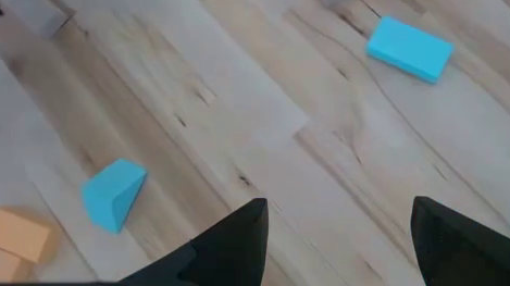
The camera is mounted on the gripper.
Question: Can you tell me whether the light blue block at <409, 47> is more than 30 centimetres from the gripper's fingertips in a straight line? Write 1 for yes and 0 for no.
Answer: 0

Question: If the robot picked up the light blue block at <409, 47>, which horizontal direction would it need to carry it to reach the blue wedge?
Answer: Left

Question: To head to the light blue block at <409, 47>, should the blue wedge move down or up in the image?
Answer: Up

